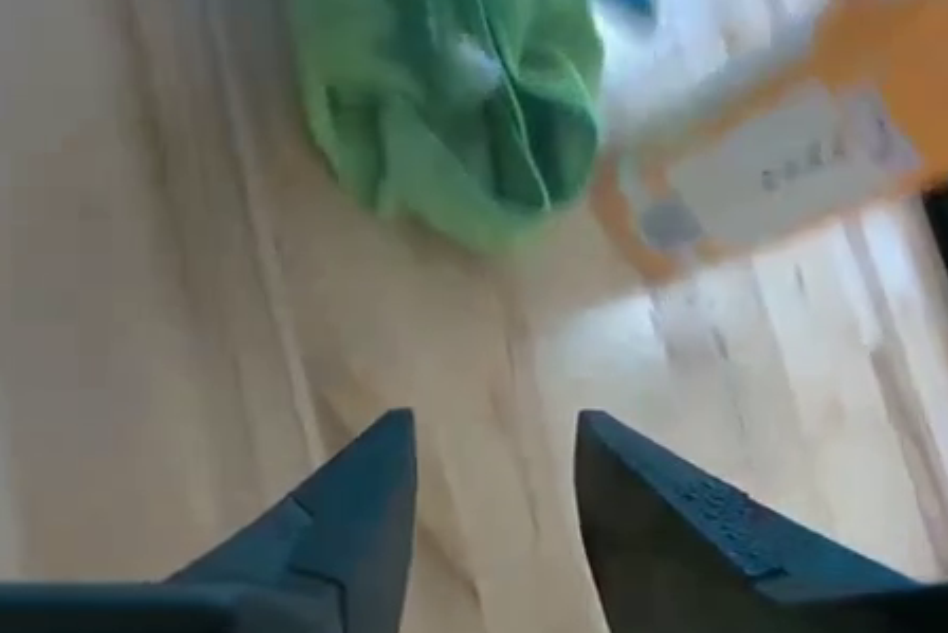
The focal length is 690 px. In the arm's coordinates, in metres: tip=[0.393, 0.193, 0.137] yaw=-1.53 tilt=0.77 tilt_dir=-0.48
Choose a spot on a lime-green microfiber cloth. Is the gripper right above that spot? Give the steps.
Lime-green microfiber cloth: at (447, 43)
Going straight down, the gripper lands at: (294, 492)
Offset right in the picture ≈ 0.033 m
Offset up in the picture ≈ 0.158 m
Picture right, in the arm's axes = (cos(yaw), sin(yaw)) = (cos(-1.53), sin(-1.53)) = (0.041, -0.999)
Picture up, in the arm's axes = (-sin(yaw), cos(yaw)) = (0.999, 0.041)
Move = offset right * picture right + offset up * picture up = 0.033 * (0.041, -0.999) + 0.158 * (0.999, 0.041) = (0.159, -0.026) m
Goal = tip + move = (0.393, 0.193) + (0.159, -0.026) = (0.552, 0.167) m
Distance to move = sqrt(0.159^2 + (-0.026)^2) = 0.161 m
Lined up (within 0.02 m)? 0.161 >= 0.02, so no
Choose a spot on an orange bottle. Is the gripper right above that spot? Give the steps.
Orange bottle: at (932, 66)
Going straight down, the gripper lands at: (294, 492)
Offset right in the picture ≈ 0.166 m
Offset up in the picture ≈ 0.133 m
Picture right, in the arm's axes = (cos(yaw), sin(yaw)) = (cos(-1.53), sin(-1.53)) = (0.041, -0.999)
Picture up, in the arm's axes = (-sin(yaw), cos(yaw)) = (0.999, 0.041)
Move = offset right * picture right + offset up * picture up = 0.166 * (0.041, -0.999) + 0.133 * (0.999, 0.041) = (0.140, -0.160) m
Goal = tip + move = (0.393, 0.193) + (0.140, -0.160) = (0.533, 0.033) m
Distance to move = sqrt(0.140^2 + (-0.160)^2) = 0.213 m
Lined up (within 0.02 m)? 0.213 >= 0.02, so no
